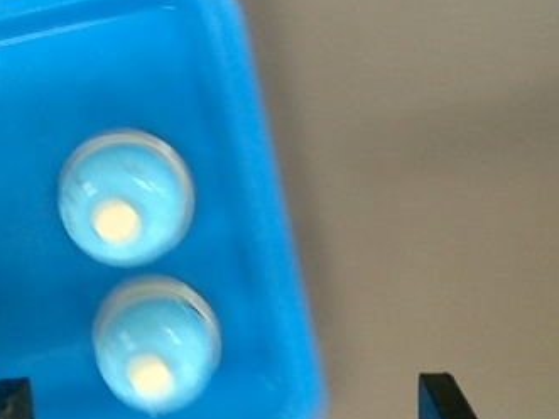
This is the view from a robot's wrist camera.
Input: depth check: pixel (311, 223) beyond pixel (80, 31)? Answer yes or no.
Output: Yes
Input: Determine whether pixel (132, 90) is positioned at a distance of less than 80 cm from the camera. Answer yes or no.
Output: Yes
Input: Could you check if pixel (446, 21) is closer to the camera than 20 cm? Answer yes or no.
Output: No
Input: What's the camera depth reading for pixel (318, 389)? (in centimeters) Digits only.
Output: 35.1
